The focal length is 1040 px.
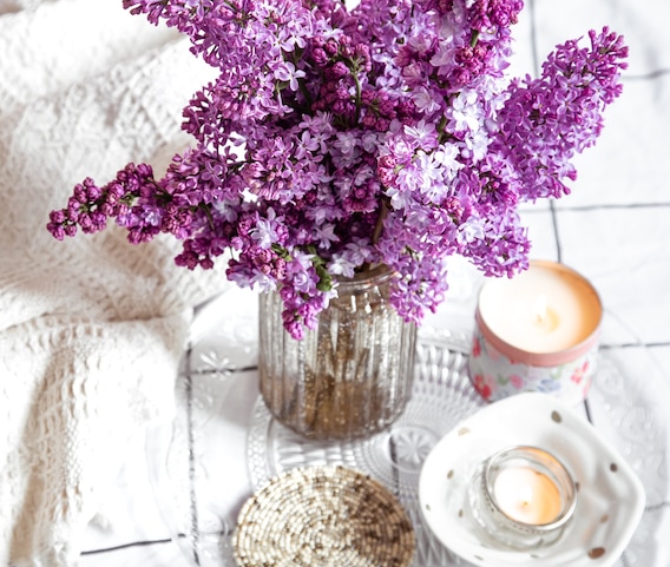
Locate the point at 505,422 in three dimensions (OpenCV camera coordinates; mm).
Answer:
(134, 109, 813)

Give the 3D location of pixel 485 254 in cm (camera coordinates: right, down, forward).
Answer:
(9, -2, 61)

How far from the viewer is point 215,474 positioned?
834 mm

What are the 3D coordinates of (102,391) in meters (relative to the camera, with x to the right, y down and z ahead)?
(-0.18, 0.08, 0.79)

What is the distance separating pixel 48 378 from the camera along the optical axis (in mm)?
816

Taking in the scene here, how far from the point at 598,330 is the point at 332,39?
0.38m

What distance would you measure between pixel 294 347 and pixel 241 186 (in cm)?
22

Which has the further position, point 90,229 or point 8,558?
point 8,558

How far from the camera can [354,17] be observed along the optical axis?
600 millimetres

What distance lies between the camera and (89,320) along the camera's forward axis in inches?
33.3

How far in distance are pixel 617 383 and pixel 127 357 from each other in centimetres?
41

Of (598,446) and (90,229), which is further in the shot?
(598,446)

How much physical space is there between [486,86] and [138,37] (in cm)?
56

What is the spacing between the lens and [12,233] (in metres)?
0.90

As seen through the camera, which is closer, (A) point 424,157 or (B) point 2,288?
(A) point 424,157

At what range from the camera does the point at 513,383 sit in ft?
2.74

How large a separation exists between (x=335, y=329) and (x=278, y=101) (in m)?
0.23

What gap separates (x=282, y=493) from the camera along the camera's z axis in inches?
31.8

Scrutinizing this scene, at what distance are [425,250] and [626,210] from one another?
487 mm

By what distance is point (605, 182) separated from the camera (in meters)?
1.03

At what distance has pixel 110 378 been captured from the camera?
0.80 m
